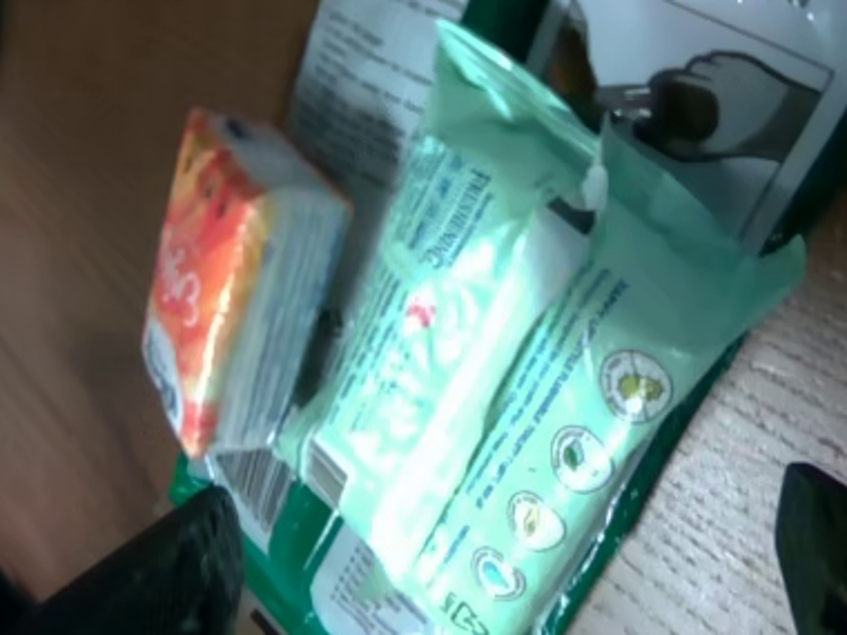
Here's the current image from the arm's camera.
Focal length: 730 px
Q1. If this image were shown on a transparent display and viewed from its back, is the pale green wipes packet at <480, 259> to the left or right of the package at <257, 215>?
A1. left

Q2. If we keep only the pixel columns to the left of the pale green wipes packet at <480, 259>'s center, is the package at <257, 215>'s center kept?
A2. yes

